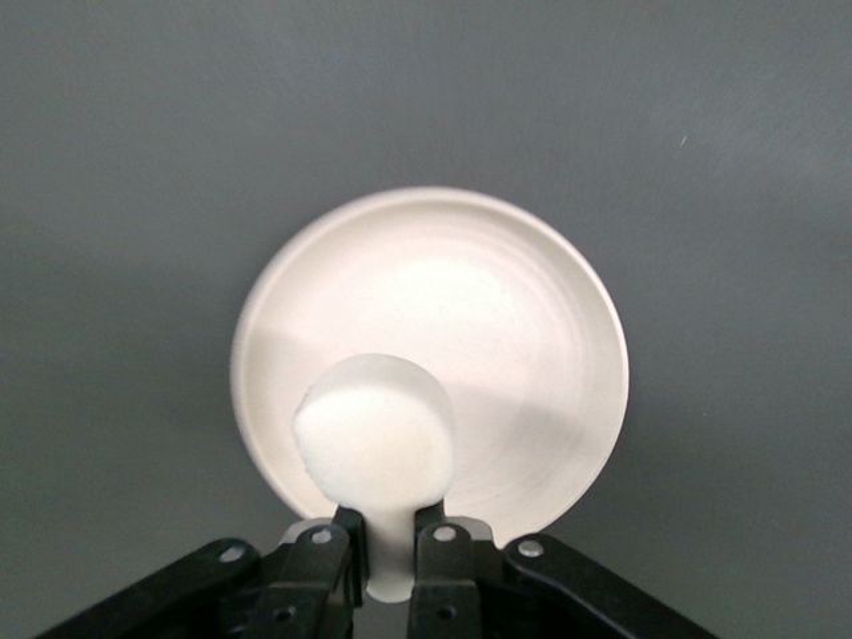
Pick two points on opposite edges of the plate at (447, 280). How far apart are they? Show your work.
Real size ≈ 20.6 cm
Opposite edges: (236, 332), (627, 388)
Size in the image = √((627 − 236)² + (388 − 332)²) = 395 px
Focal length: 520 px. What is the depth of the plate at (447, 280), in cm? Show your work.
Distance = focal length × real size ÷ size in the image = 520 × 20.6 ÷ 395 = 27.1 cm
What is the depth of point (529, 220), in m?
0.249
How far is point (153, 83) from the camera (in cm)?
25.5
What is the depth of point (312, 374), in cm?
27.8
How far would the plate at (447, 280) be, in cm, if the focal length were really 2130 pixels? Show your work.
Distance = focal length × real size ÷ size in the image = 2130 × 20.6 ÷ 395 = 111.1 cm
